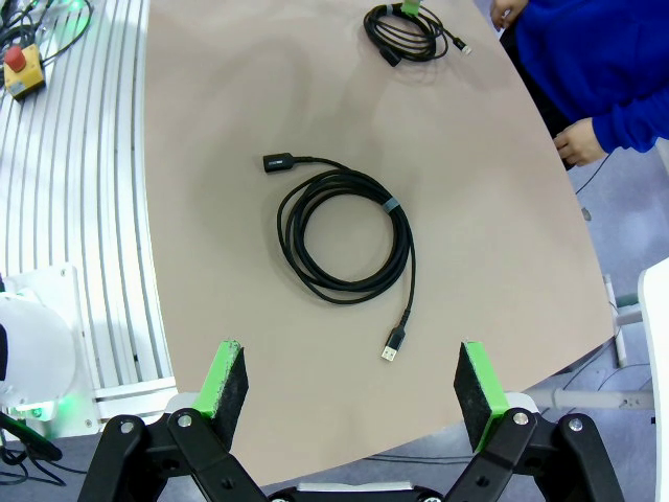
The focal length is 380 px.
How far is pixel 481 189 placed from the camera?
0.470 meters

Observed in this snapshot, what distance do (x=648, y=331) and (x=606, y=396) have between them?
11.86 inches

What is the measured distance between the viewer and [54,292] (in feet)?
1.416

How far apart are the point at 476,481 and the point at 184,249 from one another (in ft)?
1.162

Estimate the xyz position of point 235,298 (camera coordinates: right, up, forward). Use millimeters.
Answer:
(-100, -39, 365)

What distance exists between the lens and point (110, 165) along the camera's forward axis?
51.0cm

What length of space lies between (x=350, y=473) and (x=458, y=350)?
0.957 metres

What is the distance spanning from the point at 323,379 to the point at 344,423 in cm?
5.0

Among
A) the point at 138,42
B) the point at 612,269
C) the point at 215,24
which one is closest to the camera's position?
the point at 215,24

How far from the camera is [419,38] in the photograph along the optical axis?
52.4cm

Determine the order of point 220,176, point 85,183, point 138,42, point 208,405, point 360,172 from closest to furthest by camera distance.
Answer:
point 208,405 < point 220,176 < point 360,172 < point 85,183 < point 138,42

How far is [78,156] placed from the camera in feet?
1.638

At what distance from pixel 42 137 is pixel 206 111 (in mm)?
364

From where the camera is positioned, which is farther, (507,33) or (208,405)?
(507,33)

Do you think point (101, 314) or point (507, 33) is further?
point (507, 33)

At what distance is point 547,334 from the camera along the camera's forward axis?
1.447 feet

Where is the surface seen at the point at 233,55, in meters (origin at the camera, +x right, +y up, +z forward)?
(-0.136, 0.267, 0.439)

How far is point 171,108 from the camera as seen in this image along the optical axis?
40.1cm

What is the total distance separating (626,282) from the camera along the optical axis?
5.553ft

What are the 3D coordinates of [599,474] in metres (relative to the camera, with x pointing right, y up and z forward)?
(0.062, -0.051, 0.064)

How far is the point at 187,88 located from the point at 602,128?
71.2 cm

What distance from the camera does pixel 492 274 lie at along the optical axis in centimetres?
44.1

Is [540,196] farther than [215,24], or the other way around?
[540,196]
